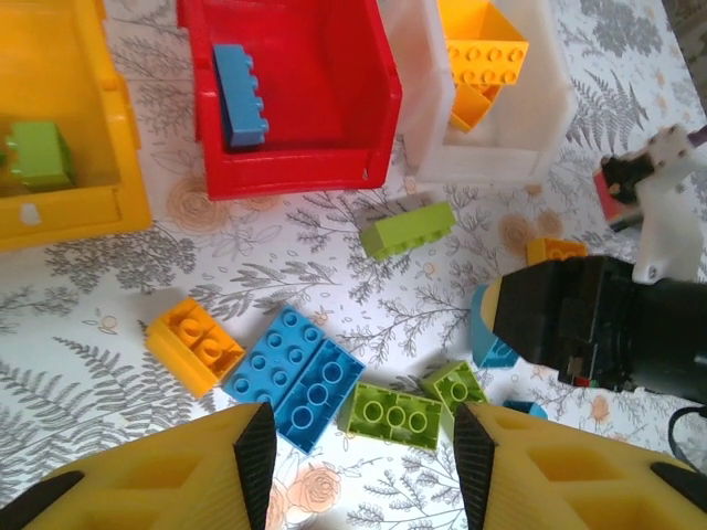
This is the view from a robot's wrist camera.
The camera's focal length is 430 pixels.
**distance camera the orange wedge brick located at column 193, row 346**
Roughly 24.3 cm.

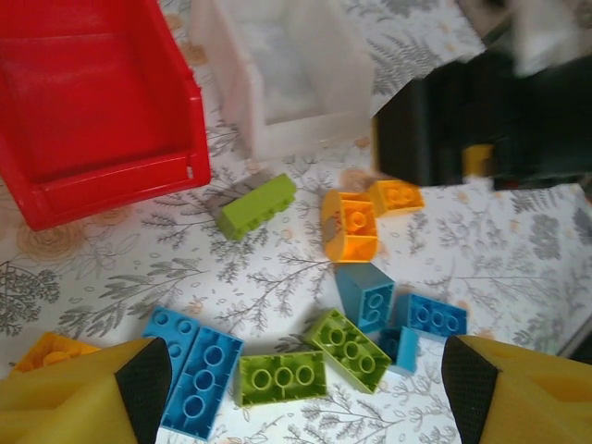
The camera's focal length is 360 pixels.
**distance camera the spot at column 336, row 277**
Roughly 31.6 cm.

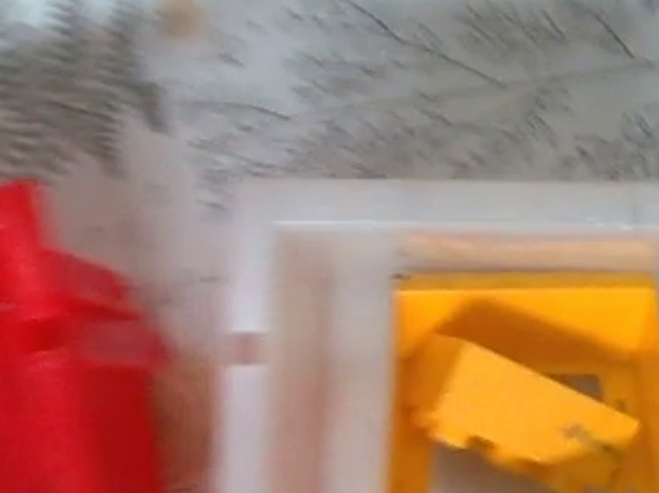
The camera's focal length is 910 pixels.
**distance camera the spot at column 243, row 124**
Roughly 27.4 cm.

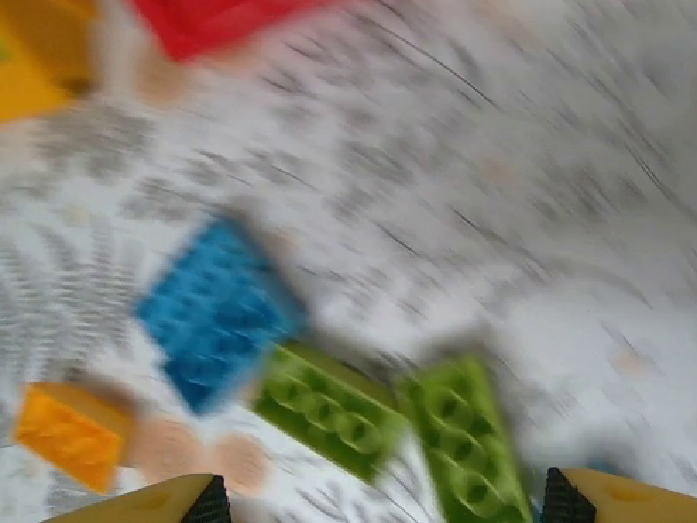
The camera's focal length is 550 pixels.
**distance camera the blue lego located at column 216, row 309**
Roughly 24.1 cm.

